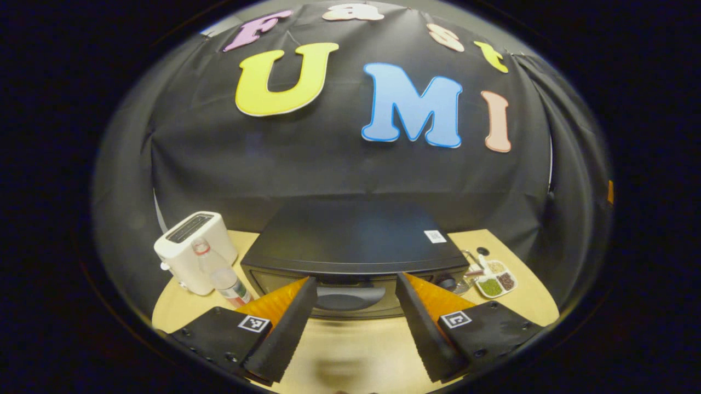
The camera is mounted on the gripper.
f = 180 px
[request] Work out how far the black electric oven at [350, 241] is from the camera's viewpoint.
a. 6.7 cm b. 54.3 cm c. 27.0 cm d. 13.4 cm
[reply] c
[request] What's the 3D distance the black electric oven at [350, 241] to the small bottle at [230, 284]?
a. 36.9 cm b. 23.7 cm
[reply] b
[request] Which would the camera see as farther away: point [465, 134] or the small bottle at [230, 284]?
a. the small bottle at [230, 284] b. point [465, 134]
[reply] b
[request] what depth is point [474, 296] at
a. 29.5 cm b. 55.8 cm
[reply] a
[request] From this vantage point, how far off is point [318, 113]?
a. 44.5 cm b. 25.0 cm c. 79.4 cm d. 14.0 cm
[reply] a
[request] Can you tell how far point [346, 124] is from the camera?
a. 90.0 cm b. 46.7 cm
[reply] b
